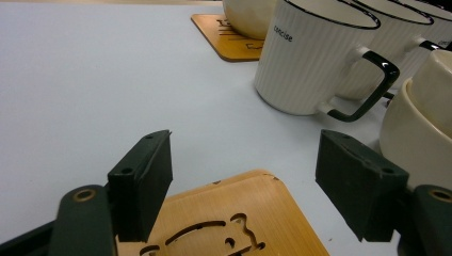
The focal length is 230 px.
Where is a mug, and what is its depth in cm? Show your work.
Pixel: (322, 30)
Edge pixels: (265, 42), (394, 79)
Size in the image = sqrt((394 - 265)^2 + (79 - 42)^2) = 134 px
Real size: about 10.9 cm
Distance = focal length * real size / size in the image = 230 * 10.9 / 134 = 18.7 cm
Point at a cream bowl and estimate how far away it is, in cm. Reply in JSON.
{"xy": [415, 145], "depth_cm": 16.6}
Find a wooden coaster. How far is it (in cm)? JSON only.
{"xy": [238, 48], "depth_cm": 31.3}
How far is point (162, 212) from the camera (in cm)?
13.6
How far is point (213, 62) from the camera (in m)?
0.285
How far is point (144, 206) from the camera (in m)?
0.070
